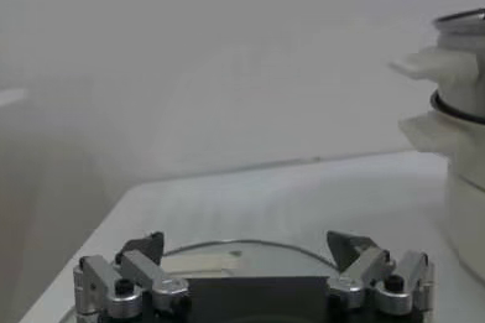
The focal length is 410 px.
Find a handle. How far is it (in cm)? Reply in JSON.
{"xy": [442, 66], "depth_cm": 29.5}
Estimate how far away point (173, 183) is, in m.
0.712
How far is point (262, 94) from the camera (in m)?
0.682
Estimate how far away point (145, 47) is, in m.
0.679
